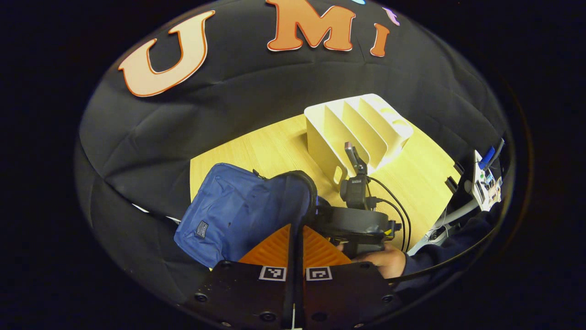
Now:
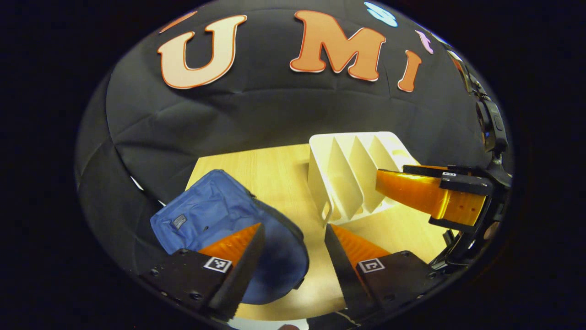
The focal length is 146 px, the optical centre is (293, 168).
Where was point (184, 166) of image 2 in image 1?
[179, 172]
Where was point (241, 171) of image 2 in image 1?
[240, 158]
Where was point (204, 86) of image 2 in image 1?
[178, 85]
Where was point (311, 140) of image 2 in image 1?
[305, 111]
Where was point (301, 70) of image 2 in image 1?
[279, 49]
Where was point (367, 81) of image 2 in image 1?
[342, 52]
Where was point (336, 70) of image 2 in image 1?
[312, 45]
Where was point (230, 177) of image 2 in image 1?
[232, 166]
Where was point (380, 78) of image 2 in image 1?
[353, 47]
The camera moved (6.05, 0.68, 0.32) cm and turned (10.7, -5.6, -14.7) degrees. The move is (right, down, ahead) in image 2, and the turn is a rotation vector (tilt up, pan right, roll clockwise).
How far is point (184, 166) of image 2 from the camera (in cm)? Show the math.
In image 1: (179, 172)
Lens distortion: too large to triangulate
Estimated depth ≈ 58.9 cm
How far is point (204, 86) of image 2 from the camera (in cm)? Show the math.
In image 1: (178, 85)
Lens distortion: too large to triangulate
Estimated depth ≈ 33.3 cm
